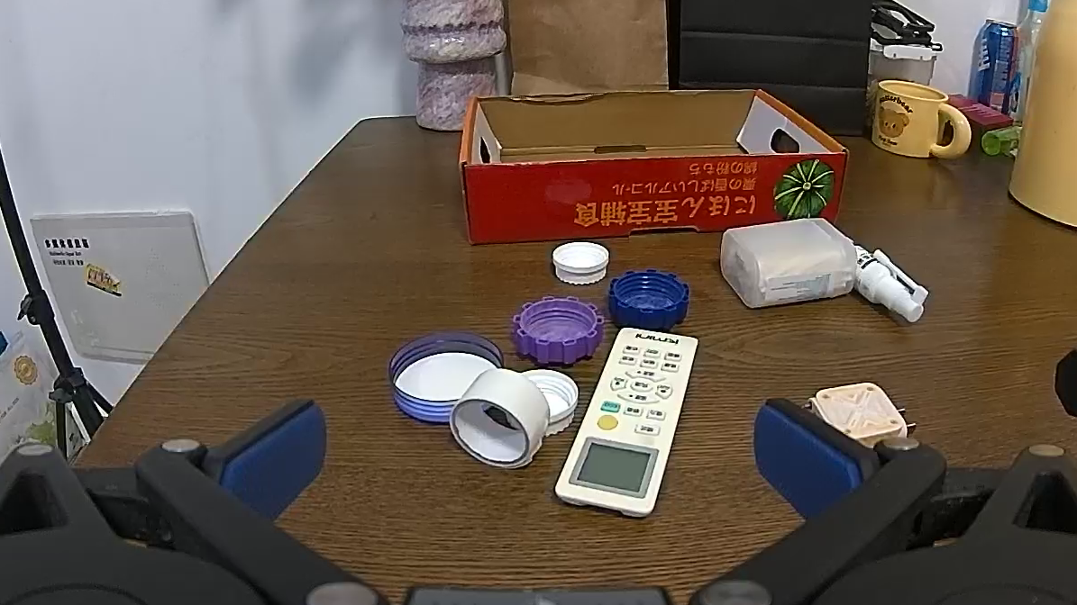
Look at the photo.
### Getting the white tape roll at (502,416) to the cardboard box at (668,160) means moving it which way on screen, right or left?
right

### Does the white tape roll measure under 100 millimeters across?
Yep

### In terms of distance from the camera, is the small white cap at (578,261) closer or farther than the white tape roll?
farther

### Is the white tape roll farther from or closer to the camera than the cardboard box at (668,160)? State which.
closer

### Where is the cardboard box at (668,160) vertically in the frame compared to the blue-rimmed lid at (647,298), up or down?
up

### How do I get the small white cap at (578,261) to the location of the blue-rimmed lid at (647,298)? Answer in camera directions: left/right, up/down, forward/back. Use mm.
right: 45, down: 24, back: 35

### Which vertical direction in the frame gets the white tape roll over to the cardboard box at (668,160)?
up

